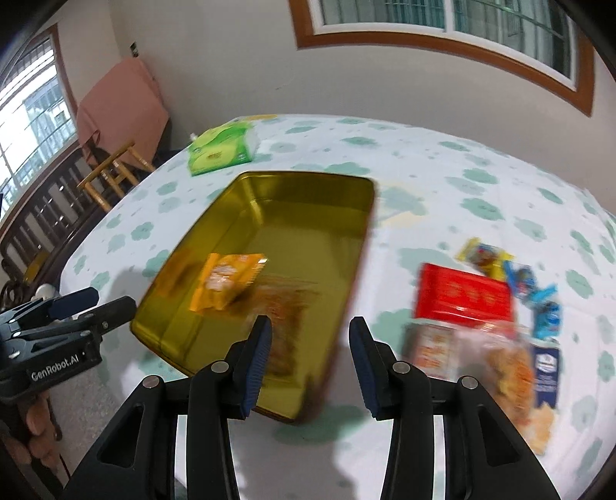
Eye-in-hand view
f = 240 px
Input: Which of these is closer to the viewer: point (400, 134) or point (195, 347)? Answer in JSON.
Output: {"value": "point (195, 347)"}
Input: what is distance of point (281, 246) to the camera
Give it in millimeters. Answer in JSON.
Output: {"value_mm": 261}
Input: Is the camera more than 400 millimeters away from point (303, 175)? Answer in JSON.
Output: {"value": false}
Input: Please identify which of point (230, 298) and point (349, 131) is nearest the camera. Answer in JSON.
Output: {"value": "point (230, 298)"}
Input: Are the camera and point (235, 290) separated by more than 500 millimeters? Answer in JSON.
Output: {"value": false}
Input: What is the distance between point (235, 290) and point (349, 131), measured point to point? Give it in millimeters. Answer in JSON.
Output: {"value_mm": 416}
